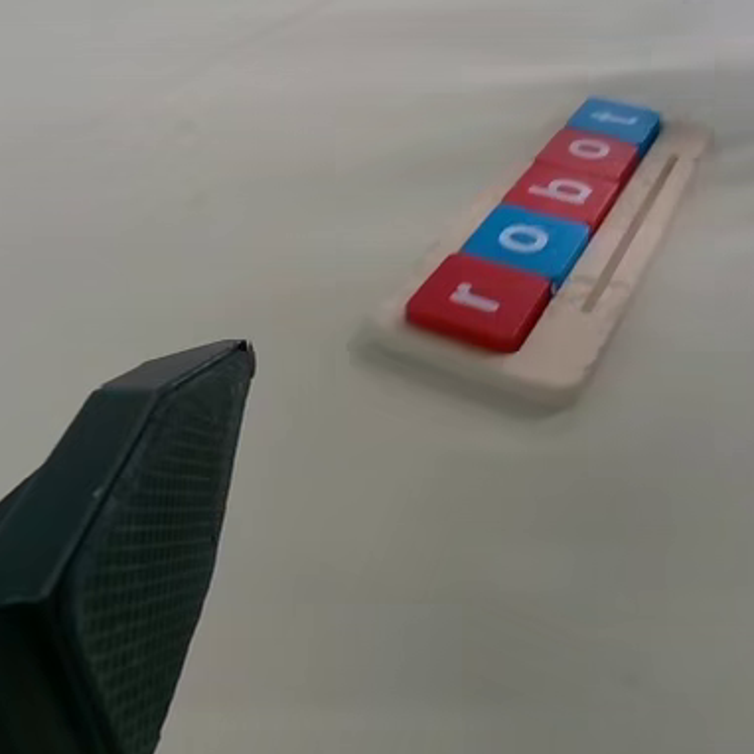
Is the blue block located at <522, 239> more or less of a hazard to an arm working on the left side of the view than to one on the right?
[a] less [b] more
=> a
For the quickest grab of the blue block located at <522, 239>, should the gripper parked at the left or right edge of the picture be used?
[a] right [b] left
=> a
